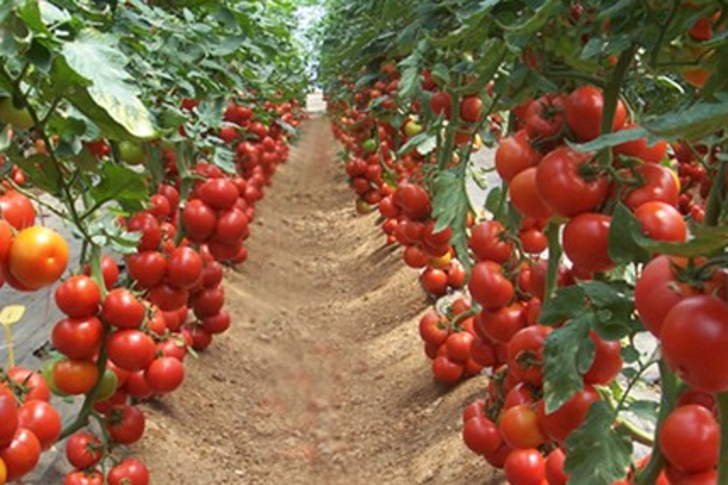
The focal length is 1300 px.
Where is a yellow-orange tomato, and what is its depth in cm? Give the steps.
Pixel: (38, 256)
Opposite edges: (21, 285), (53, 231)
Apparent size = √((53 - 21)² + (285 - 231)²) = 63 px
Real size ≈ 6.2 cm
Distance = focal length · real size / apparent size = 1300 · 6.2 / 63 = 127.9 cm
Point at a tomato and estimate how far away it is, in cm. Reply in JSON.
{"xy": [705, 340], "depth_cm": 99.1}
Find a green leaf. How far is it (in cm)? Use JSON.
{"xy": [703, 117], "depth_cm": 95.1}
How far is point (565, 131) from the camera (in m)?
1.407
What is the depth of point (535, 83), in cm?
144.5
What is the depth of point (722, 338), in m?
0.988
